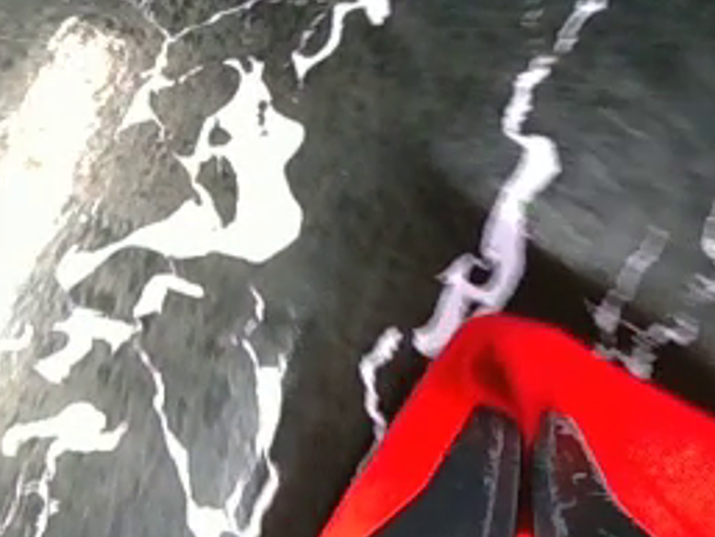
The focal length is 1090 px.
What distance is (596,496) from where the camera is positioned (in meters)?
0.107

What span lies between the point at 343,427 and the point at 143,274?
52 mm

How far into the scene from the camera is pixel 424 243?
0.230 m

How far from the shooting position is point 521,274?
0.762 ft

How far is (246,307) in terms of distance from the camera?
0.760 ft

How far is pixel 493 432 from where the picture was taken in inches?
5.27

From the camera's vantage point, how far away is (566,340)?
0.775ft

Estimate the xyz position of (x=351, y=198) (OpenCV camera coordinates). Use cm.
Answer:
(0.0, -1.4, 22.8)

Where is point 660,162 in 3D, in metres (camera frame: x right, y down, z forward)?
(0.065, -0.023, 0.228)

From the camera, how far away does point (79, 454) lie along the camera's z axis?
0.777ft

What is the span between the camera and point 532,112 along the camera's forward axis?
0.740 ft

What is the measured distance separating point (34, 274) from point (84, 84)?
0.128 feet

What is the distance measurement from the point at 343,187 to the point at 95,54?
5.3 centimetres

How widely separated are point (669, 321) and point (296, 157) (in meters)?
0.088

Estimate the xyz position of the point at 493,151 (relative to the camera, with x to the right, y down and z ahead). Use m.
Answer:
(0.029, -0.024, 0.227)

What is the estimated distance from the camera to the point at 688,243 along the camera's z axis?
232 millimetres

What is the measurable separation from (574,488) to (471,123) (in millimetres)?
127

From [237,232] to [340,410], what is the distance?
0.144 ft
